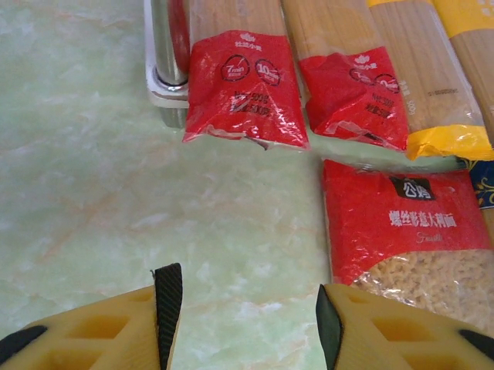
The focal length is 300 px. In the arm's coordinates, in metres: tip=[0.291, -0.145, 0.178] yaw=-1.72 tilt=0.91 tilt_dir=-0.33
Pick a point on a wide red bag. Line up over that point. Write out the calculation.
Wide red bag: pixel (409, 237)
Going straight down, the gripper lands at: (204, 295)
Gap right in the image: about 0.166 m
Gap up in the image: about 0.048 m
Image right, in the arm's axes = (cos(yaw), sin(yaw)) = (cos(-1.72), sin(-1.72)) = (-0.149, -0.989)
Image up, in the arm's axes = (-sin(yaw), cos(yaw)) = (0.989, -0.149)
Move = gap right * image right + gap up * image up = 0.166 * (-0.149, -0.989) + 0.048 * (0.989, -0.149) = (0.023, -0.171) m
Target = tip + move = (0.291, -0.145) + (0.023, -0.171) = (0.314, -0.316) m
Length of the move = sqrt(0.023^2 + (-0.171)^2) = 0.173 m
Lined up already (within 0.02 m)? 0.173 >= 0.02, so no
